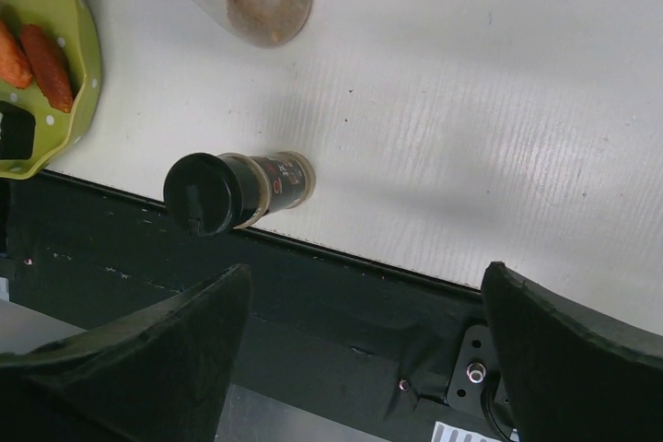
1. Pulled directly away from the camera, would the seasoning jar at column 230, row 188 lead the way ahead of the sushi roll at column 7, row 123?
No.
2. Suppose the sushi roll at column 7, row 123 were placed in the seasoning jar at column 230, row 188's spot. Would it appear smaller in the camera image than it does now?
No.
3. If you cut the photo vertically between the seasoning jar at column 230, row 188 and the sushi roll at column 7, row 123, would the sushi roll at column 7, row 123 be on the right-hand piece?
No.
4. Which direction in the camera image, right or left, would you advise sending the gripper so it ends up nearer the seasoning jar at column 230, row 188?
Left.
